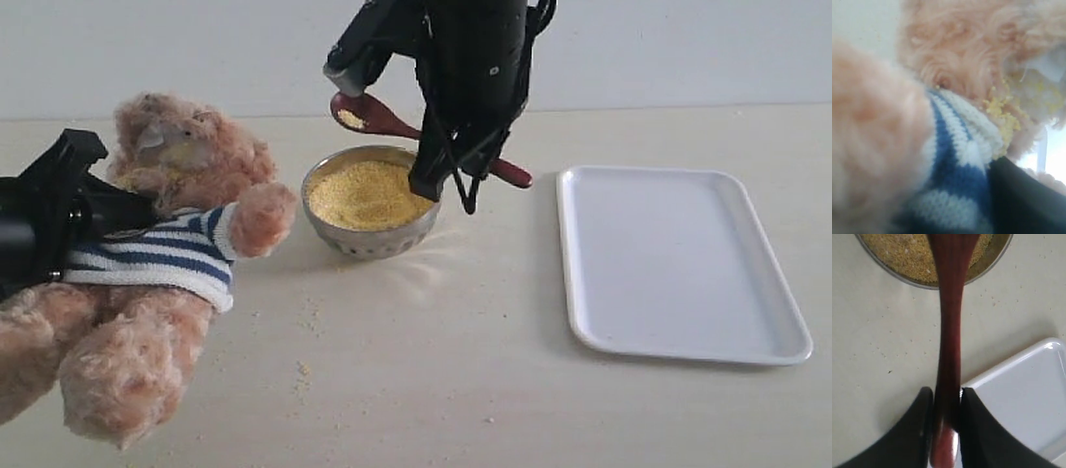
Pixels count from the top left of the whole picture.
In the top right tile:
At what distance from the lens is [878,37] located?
259mm

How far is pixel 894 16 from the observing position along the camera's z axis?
281mm

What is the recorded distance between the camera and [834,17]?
0.725 ft

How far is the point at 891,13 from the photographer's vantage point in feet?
0.908

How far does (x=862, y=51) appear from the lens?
0.241 m

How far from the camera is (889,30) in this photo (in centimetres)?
27.2

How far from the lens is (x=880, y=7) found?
0.872 ft
